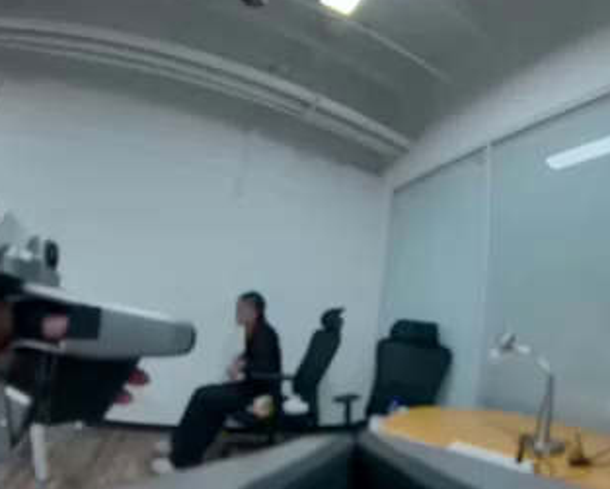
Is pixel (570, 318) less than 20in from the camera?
No

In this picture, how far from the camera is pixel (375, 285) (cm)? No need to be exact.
It's 269cm away.

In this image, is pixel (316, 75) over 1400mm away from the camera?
Yes

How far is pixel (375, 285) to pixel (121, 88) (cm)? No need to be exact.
roughly 297cm

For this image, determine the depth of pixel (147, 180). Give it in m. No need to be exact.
Roughly 2.33m.

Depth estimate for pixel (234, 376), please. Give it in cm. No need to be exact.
Somewhere near 171cm.

